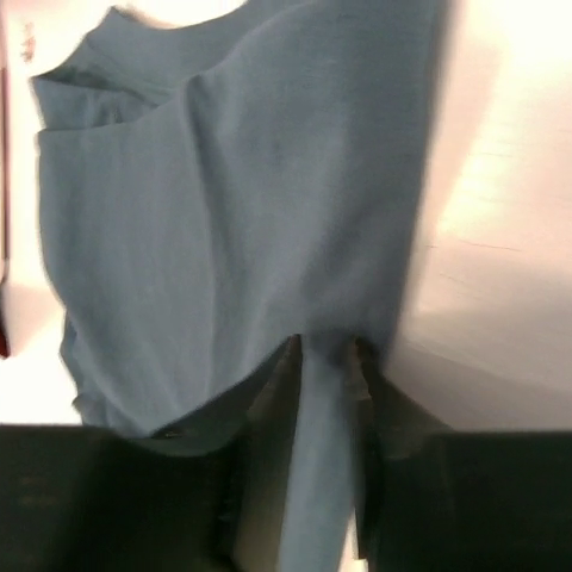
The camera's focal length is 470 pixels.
Query: How far away does the teal-blue cloth near (234, 160) sit from the point where this was shot? Use centimeters.
Result: 17.8 cm
Query: Looking at the gripper, is the teal-blue cloth near (234, 160) off to its left or its right?
Result: left
